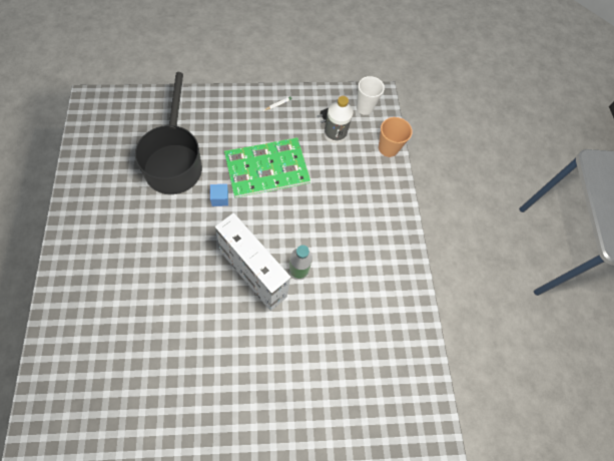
Distance between the bottle located at (338, 120) and the cup located at (395, 133) please
I need it in centimetres. Answer in a sentence.
A string stretched from the bottle located at (338, 120) to the cup located at (395, 133) would measure 20 centimetres.
Say which is more distant from the camera: the box located at (252, 262) or the bottle located at (338, 120). Answer in a sentence.
In terms of distance to the camera, between the box located at (252, 262) and the bottle located at (338, 120) the larger belongs to the bottle.
How far away does the book located at (266, 167) sit from the point where this was shot? I need it in centimetres. Answer in a sentence.
The estimated depth of the book located at (266, 167) from the camera is 134 centimetres.
Compute the depth of point (174, 102) in camera coordinates. I need it in centimetres. Answer in a sentence.
The estimated depth of point (174, 102) from the camera is 129 centimetres.
I need the actual distance from the box located at (252, 262) to the book located at (266, 167), not the on-screen one. I need it in centimetres. Answer in a sentence.
The box located at (252, 262) and the book located at (266, 167) sit about 37 centimetres from each other.
